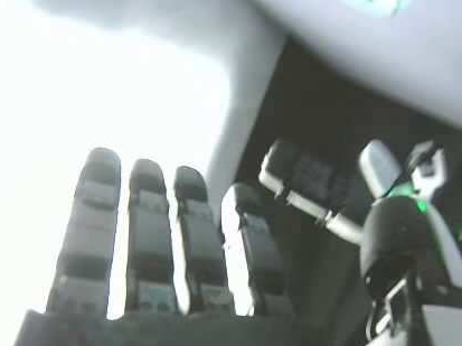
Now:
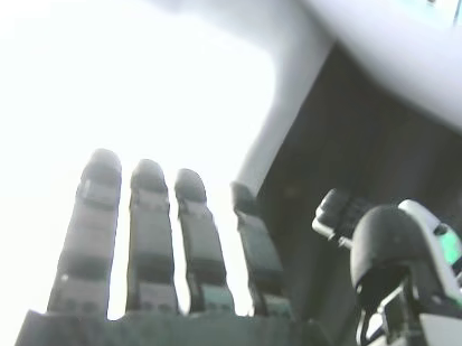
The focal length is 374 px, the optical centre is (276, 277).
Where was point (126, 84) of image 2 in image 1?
[75, 109]
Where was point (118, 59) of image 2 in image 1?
[61, 85]
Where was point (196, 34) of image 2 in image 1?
[140, 47]
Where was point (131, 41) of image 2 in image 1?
[73, 65]
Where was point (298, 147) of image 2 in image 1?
[264, 144]
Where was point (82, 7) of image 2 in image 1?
[14, 37]
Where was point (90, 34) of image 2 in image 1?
[27, 63]
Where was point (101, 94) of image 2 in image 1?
[49, 123]
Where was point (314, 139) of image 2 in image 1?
[280, 134]
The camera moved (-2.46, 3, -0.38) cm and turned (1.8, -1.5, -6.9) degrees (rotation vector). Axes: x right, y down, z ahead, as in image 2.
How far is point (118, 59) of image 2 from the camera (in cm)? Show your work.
In image 1: (61, 85)
Lens distortion: too large to triangulate
Estimated depth ≈ 53.5 cm
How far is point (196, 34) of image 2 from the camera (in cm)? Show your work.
In image 1: (140, 47)
Lens distortion: too large to triangulate
Estimated depth ≈ 60.5 cm
